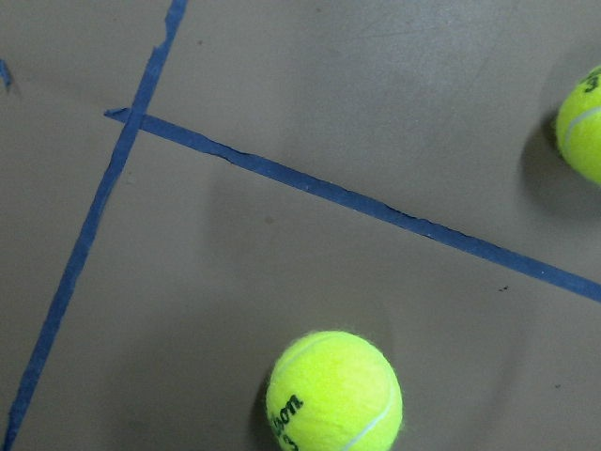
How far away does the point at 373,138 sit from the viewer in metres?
0.259

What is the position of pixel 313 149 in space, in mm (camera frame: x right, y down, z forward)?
(7, -45, 260)

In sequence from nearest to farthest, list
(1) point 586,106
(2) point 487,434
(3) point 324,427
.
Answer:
(3) point 324,427
(1) point 586,106
(2) point 487,434

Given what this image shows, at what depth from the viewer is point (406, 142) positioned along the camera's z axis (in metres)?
0.259

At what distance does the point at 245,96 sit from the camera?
262 millimetres

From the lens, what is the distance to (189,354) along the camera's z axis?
0.852 ft

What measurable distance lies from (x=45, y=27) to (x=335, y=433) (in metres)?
0.285

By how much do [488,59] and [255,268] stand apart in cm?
18.7

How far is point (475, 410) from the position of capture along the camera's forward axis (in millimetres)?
255

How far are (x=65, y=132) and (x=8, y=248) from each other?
0.079m

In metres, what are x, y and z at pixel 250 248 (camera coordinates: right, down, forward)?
(-0.031, 0.015, 0.260)

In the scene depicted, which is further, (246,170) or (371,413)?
(246,170)

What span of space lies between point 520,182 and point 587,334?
0.319ft

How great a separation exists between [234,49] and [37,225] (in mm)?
160

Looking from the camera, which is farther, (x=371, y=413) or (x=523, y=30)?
(x=523, y=30)

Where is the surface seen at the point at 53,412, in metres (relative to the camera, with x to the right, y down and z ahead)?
(-0.150, 0.113, 0.261)

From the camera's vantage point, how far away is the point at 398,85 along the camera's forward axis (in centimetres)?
26.0

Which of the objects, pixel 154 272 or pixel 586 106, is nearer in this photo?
pixel 586 106

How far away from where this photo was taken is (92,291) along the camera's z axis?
262 millimetres

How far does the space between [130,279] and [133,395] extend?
6.9 cm

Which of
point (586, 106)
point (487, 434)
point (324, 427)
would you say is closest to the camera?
point (324, 427)

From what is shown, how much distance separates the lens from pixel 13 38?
267 mm

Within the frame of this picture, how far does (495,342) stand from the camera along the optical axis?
256 millimetres
